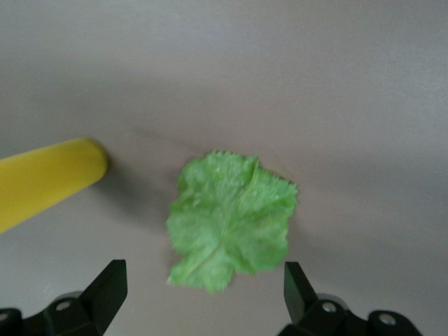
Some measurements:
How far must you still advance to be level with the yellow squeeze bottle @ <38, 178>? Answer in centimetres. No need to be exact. 4cm
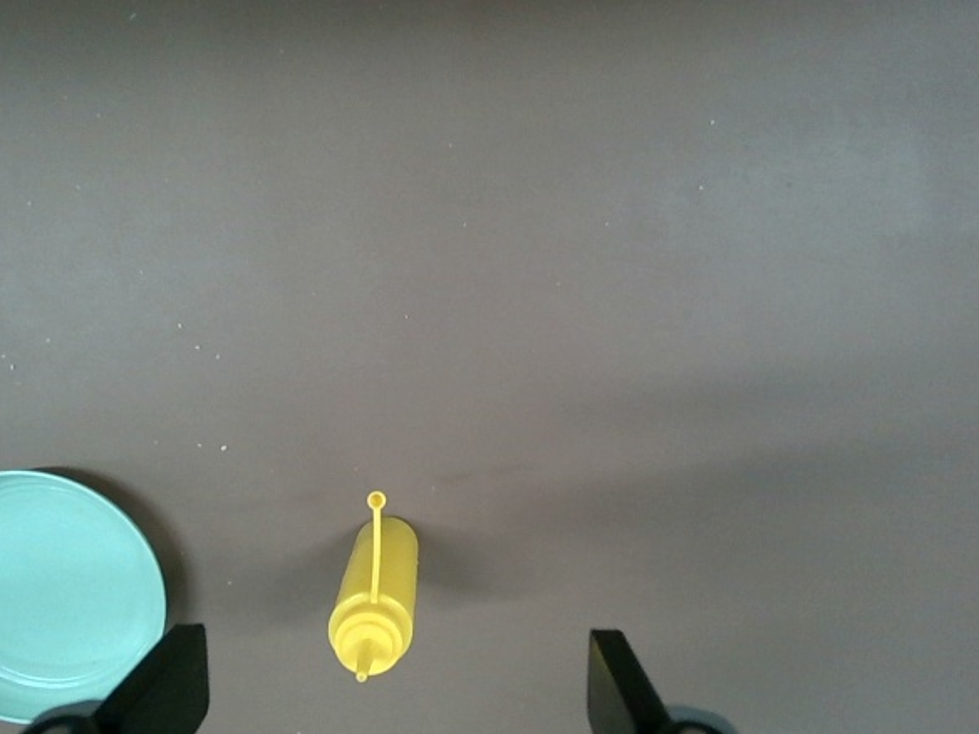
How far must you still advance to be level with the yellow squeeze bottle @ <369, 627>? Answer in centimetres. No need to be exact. 18cm
